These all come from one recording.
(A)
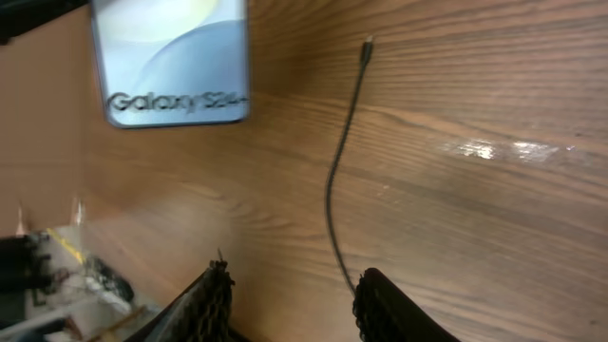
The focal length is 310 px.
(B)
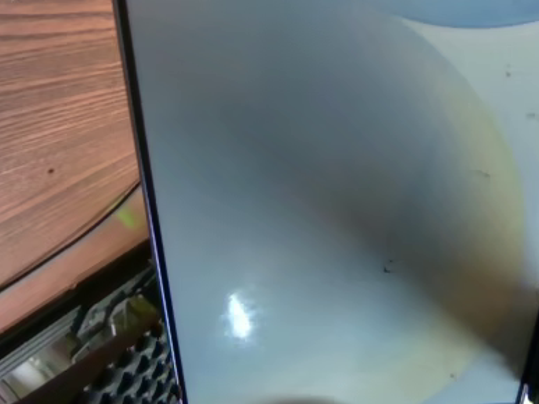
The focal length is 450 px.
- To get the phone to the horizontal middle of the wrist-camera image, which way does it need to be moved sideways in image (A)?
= right
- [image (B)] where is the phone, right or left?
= right
